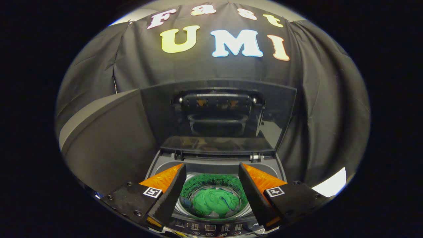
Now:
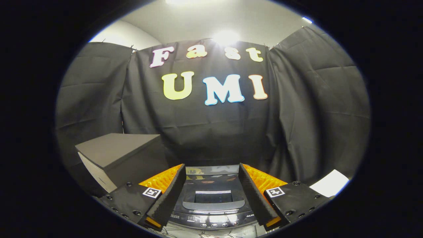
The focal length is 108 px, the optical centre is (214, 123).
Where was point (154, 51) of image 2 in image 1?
[153, 16]
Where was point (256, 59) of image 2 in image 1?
[275, 24]
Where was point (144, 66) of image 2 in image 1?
[141, 30]
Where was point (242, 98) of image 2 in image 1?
[260, 53]
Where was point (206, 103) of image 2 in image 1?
[214, 54]
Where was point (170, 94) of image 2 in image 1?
[169, 47]
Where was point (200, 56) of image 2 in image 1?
[208, 13]
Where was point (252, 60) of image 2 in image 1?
[271, 24]
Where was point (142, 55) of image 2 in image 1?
[139, 22]
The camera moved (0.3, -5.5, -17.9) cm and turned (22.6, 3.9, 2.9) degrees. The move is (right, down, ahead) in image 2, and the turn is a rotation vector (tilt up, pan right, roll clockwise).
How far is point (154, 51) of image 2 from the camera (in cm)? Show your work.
Same point in image 1: (153, 16)
Lens distortion: too large to triangulate
Estimated depth ≈ 87.6 cm
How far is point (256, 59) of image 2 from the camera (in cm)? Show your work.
Same point in image 1: (275, 24)
Lens distortion: too large to triangulate
Estimated depth ≈ 96.6 cm
